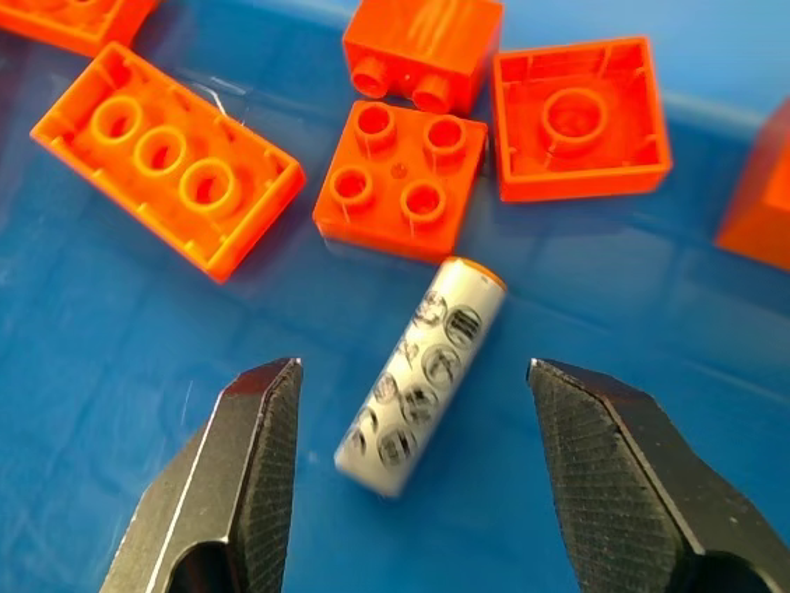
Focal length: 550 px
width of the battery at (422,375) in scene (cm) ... 1.6
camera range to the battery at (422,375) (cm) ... 11.6
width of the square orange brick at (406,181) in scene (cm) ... 3.3
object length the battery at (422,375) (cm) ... 5.3
